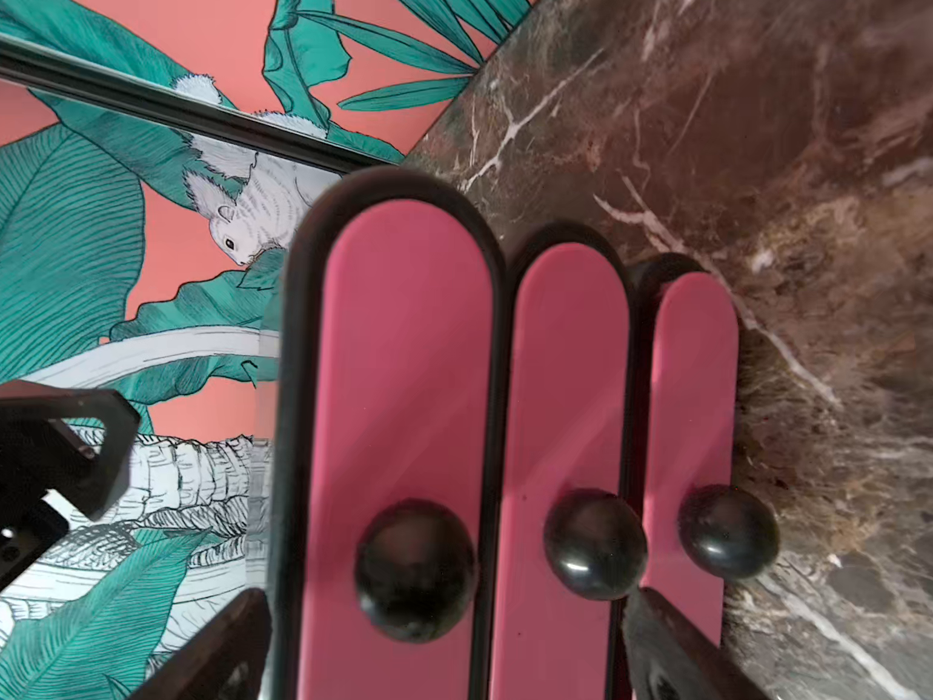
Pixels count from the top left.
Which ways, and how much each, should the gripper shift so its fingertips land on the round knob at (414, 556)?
Left by 0.7 centimetres, up by 0.8 centimetres and forward by 0.6 centimetres
